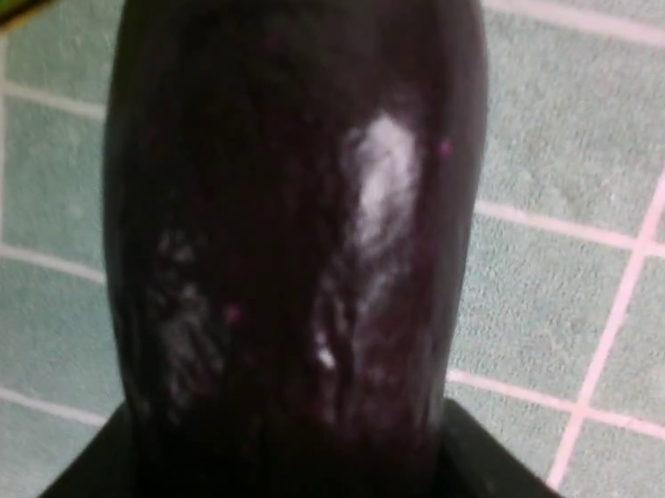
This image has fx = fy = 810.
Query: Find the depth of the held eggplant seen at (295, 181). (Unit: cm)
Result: Around 7.8 centimetres
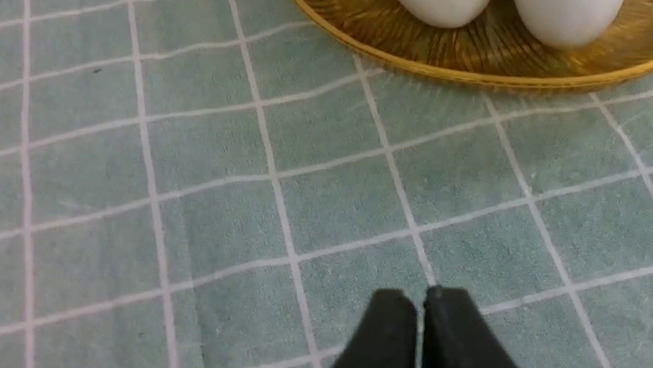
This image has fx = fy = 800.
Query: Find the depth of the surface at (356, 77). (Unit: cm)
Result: Around 34.4 centimetres
